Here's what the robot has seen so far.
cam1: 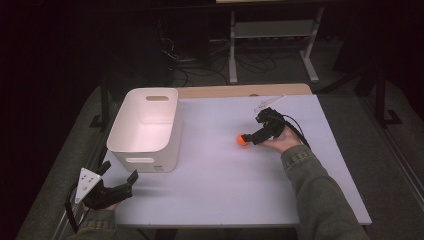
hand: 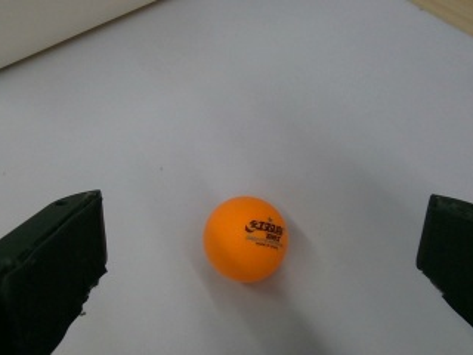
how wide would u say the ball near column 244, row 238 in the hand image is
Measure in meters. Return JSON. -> {"estimate_m": 0.038}
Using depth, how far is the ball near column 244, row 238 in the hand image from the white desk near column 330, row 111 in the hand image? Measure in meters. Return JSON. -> {"estimate_m": 0.122}
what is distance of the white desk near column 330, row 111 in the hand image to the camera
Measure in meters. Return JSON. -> {"estimate_m": 0.214}
